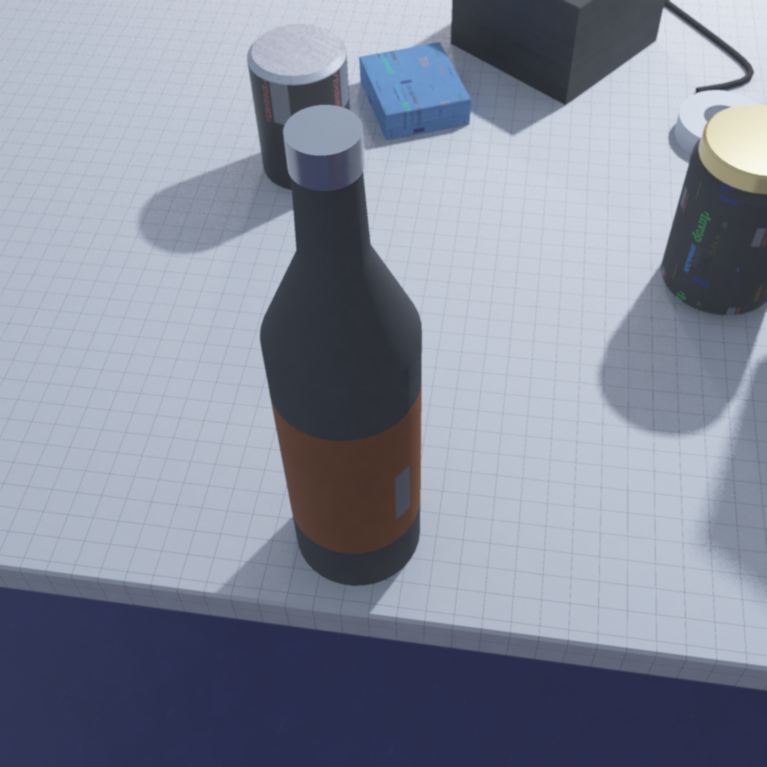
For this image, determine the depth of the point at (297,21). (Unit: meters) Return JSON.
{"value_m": 0.955}
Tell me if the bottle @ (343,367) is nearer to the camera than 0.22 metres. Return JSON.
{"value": false}
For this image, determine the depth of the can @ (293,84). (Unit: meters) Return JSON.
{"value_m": 0.718}
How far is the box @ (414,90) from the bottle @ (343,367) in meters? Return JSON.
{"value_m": 0.471}
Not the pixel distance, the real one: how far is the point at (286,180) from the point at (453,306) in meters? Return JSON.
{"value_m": 0.179}
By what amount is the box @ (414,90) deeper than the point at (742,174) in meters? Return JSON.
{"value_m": 0.224}
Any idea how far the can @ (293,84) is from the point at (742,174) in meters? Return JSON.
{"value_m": 0.316}
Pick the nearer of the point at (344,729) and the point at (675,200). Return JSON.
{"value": "point at (675,200)"}
